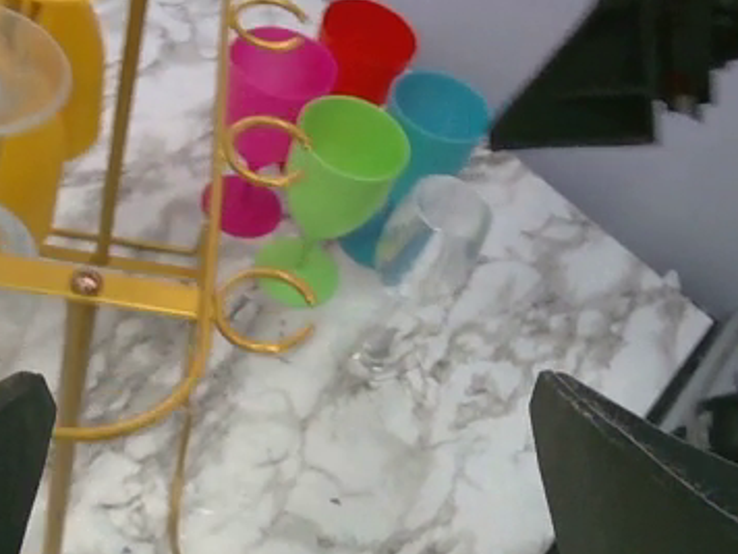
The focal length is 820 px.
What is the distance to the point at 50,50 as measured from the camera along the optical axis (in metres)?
0.28

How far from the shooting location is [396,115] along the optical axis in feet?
2.04

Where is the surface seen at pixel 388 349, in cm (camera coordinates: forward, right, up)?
(69.3, 1.6, -6.2)

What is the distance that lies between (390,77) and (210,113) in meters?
0.21

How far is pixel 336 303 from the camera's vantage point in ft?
2.31

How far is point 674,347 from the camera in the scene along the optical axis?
2.661 ft

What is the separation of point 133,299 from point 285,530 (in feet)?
1.18

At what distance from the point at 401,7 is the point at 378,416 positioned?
530 millimetres

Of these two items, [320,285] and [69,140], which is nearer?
[69,140]

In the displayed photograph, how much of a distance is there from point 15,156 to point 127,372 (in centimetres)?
25.8

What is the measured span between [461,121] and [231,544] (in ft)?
1.24

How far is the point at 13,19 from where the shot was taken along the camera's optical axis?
0.943 ft

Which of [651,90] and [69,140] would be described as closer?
[651,90]

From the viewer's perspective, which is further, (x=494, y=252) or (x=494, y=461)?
(x=494, y=252)

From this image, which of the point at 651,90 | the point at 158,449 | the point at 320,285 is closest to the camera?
the point at 651,90

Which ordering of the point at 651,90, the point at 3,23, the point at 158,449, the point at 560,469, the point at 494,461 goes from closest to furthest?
the point at 560,469, the point at 3,23, the point at 651,90, the point at 158,449, the point at 494,461

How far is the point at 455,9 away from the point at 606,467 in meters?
0.87

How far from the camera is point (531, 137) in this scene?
0.39m

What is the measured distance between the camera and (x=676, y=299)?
0.86 m

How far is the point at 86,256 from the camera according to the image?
0.59 meters

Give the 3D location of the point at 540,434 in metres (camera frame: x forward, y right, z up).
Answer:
(0.147, 0.030, -0.028)

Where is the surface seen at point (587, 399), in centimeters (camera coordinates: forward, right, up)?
(12.7, 3.4, -1.9)

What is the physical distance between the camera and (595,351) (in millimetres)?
772
